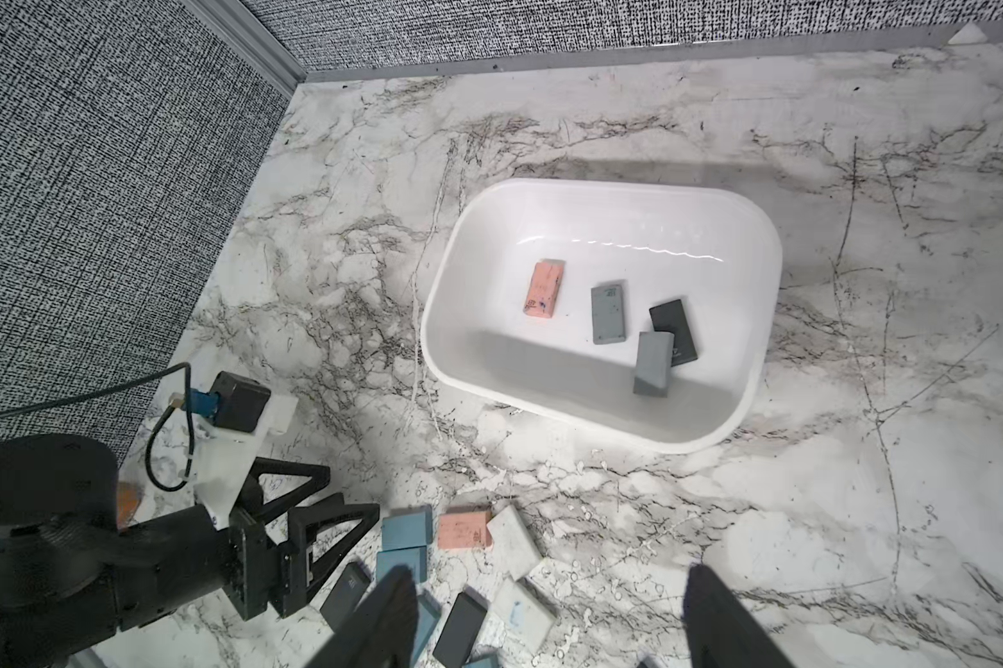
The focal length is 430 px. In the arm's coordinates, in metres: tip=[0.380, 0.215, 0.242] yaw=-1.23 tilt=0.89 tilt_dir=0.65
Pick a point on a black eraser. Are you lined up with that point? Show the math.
Black eraser: at (667, 315)
Where the gripper would land, going straight down: (671, 551)
Gap right in the image ≈ 0.013 m
Gap up in the image ≈ 0.156 m
Image right, in the arm's axes = (cos(yaw), sin(yaw)) = (cos(-1.23), sin(-1.23)) = (0.334, -0.942)
Image up, in the arm's axes = (-sin(yaw), cos(yaw)) = (0.942, 0.334)
Move = gap right × image right + gap up × image up = 0.013 × (0.334, -0.942) + 0.156 × (0.942, 0.334) = (0.151, 0.040) m
Goal = tip + move = (0.380, 0.215) + (0.151, 0.040) = (0.531, 0.255) m
Distance to move = √(0.151² + 0.040²) = 0.156 m
Lined up (within 0.02 m)? 0.156 ≥ 0.02, so no
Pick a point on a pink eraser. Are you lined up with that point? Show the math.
Pink eraser: at (548, 272)
Where the gripper would land, going straight down: (671, 551)
Gap right in the image ≈ -0.085 m
Gap up in the image ≈ 0.209 m
Image right, in the arm's axes = (cos(yaw), sin(yaw)) = (cos(-1.23), sin(-1.23)) = (0.334, -0.942)
Image up, in the arm's axes = (-sin(yaw), cos(yaw)) = (0.942, 0.334)
Move = gap right × image right + gap up × image up = -0.085 × (0.334, -0.942) + 0.209 × (0.942, 0.334) = (0.168, 0.150) m
Goal = tip + move = (0.380, 0.215) + (0.168, 0.150) = (0.548, 0.365) m
Distance to move = √(0.168² + 0.150²) = 0.225 m
Lined up (within 0.02 m)? 0.225 ≥ 0.02, so no
